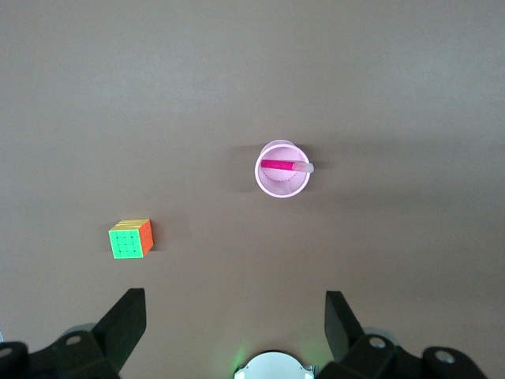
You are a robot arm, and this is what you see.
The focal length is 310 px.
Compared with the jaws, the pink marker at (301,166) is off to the right.
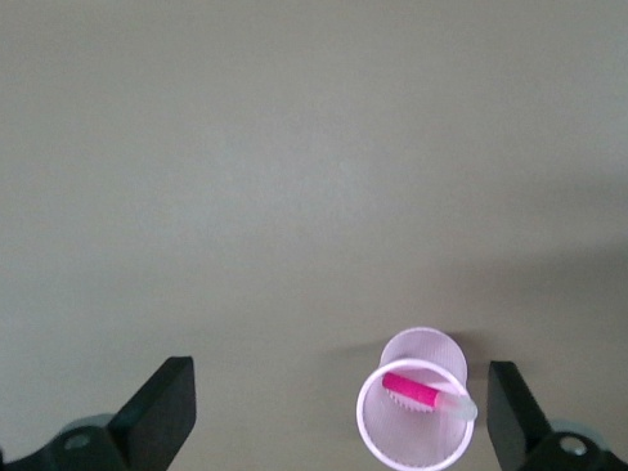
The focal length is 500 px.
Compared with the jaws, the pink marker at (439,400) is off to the right.
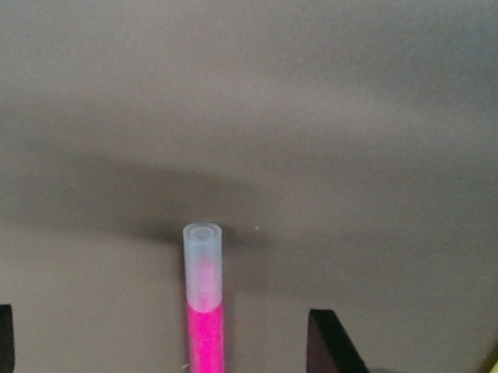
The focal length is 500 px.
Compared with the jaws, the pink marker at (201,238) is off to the right.
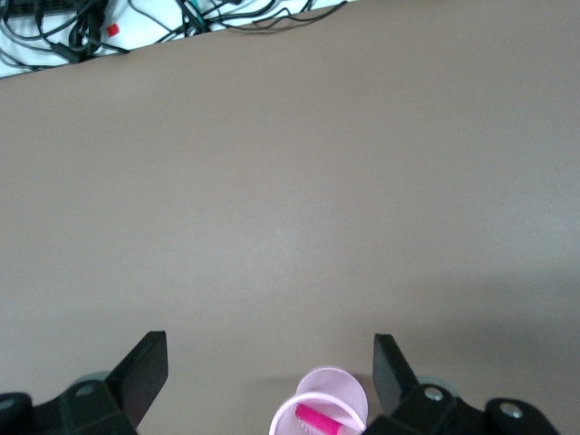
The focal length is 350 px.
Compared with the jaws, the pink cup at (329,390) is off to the right.
